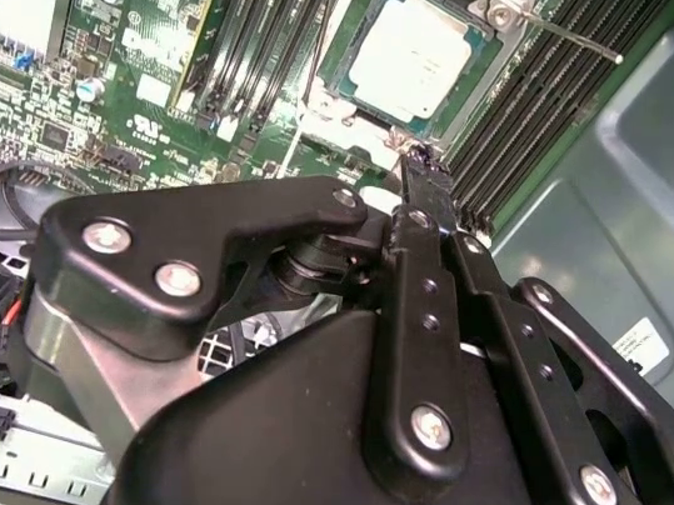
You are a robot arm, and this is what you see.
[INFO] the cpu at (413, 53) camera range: 0.208 m.
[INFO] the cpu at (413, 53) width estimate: 0.043 m.
